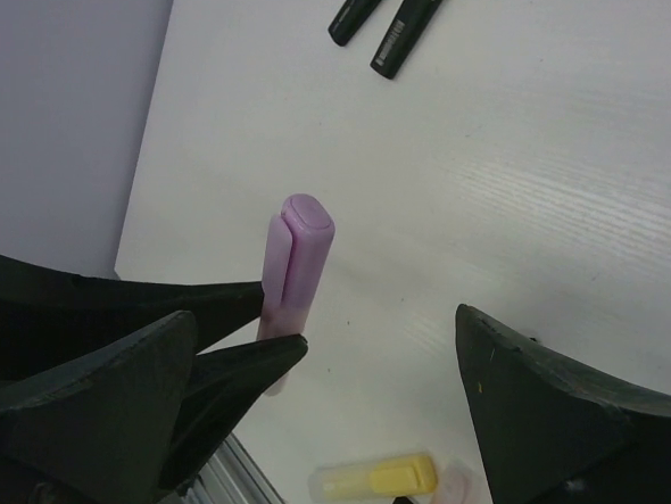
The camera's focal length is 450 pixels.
Am I right that point <566, 205> is closer to the camera than point <363, 241>, or not?
Options: Yes | No
Yes
How far from the camera would you say point <182, 453> is?
Options: 8.7 centimetres | 18.3 centimetres
18.3 centimetres
In the actual world, point <363, 241> is how far from point <114, 346>?
Options: 25.5 centimetres | 12.3 centimetres
25.5 centimetres
What's the camera's distance to point <40, 35>?
Options: 58.0 centimetres | 89.3 centimetres
58.0 centimetres
For this image, determine the depth of point <114, 346>.
Options: 10.7 centimetres | 18.7 centimetres
10.7 centimetres
Looking at this photo, what's the depth of point <601, 257>?
Options: 40.2 centimetres | 22.9 centimetres
22.9 centimetres
Could you estimate how far point <25, 306> is from the camera?
Options: 4.0 centimetres | 14.7 centimetres | 7.7 centimetres
14.7 centimetres
how far between point <566, 205> and point <25, 306>
Options: 25.2 centimetres | 49.5 centimetres
25.2 centimetres
